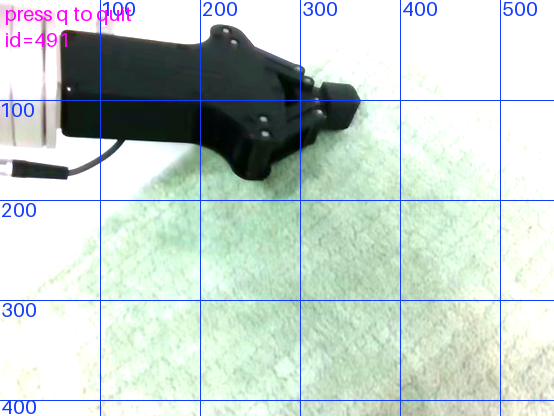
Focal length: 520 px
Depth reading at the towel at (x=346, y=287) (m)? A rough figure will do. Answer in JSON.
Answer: {"result_m": 0.24}
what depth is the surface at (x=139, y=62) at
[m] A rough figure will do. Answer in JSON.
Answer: {"result_m": 0.22}
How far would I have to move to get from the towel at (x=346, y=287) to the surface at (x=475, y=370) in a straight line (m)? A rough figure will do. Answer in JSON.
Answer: {"result_m": 0.06}
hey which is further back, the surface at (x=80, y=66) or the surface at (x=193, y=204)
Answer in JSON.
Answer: {"result": "surface at (x=193, y=204)"}
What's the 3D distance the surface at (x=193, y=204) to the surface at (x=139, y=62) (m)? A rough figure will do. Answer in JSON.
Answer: {"result_m": 0.08}
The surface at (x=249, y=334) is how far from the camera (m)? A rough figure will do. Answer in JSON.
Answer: {"result_m": 0.23}
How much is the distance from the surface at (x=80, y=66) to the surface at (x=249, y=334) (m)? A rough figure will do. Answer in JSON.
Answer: {"result_m": 0.13}
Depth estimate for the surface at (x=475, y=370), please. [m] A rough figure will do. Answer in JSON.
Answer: {"result_m": 0.22}
